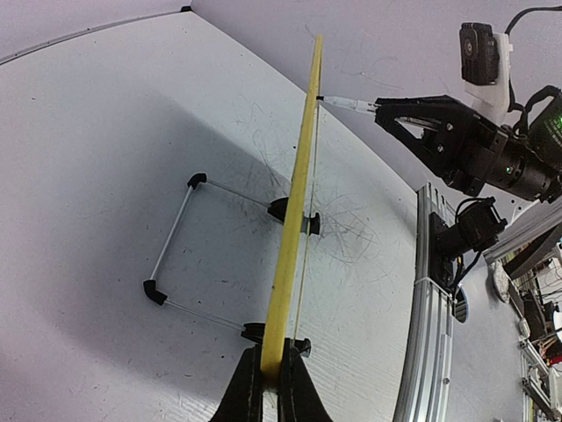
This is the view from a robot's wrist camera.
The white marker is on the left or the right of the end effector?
right
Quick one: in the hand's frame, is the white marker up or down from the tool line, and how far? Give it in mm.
61 up
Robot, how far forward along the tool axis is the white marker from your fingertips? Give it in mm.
188
